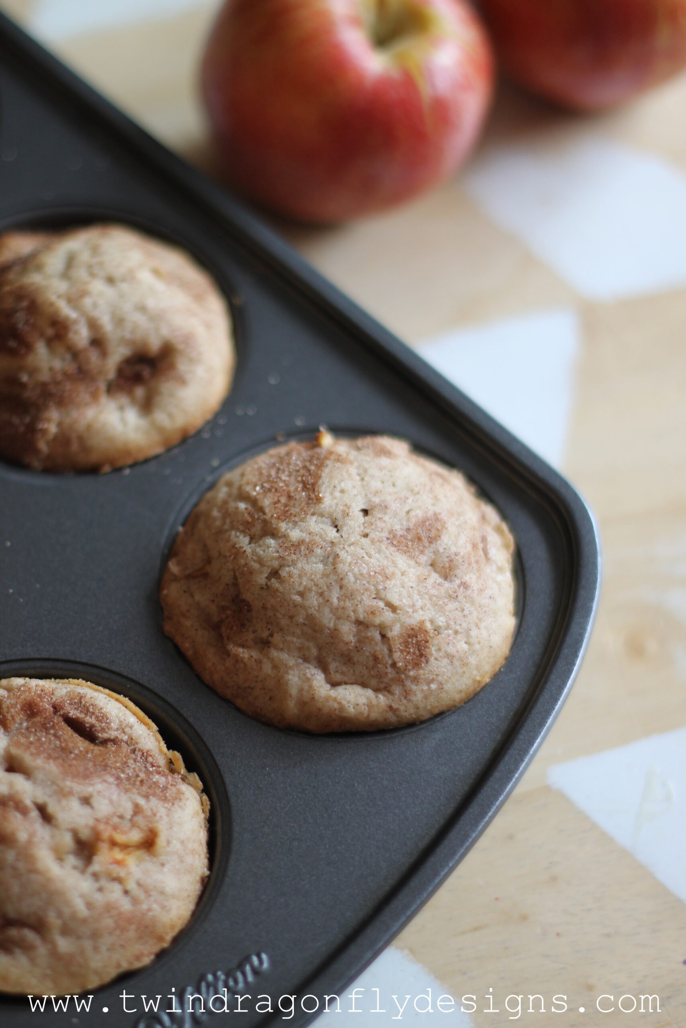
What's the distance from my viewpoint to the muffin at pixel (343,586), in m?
Roughly 0.266 m.

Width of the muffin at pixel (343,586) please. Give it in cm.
Roughly 7.0 cm.

